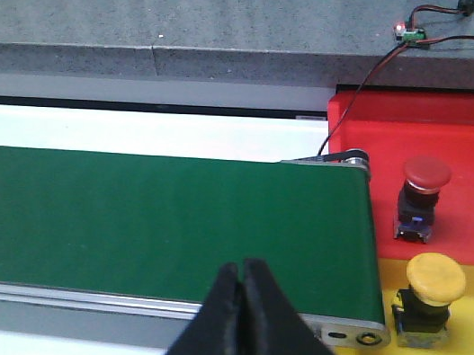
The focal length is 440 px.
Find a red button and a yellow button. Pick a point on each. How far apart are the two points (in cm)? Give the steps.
Red button: at (427, 173), depth ~ 37.2 cm
Yellow button: at (435, 276), depth ~ 29.6 cm
Gap across the image ~ 7.4 cm
Depth gap = 37.2 - 29.6 = 7.6 cm
Total distance = sqrt(gap across the image**2 + depth gap**2) = sqrt(7.4**2 + 7.6**2) = 10.6 cm
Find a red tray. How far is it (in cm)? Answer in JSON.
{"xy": [473, 131], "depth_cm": 53.1}
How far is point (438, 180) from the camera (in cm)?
36.6
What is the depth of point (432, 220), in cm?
39.1
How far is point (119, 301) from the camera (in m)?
0.31
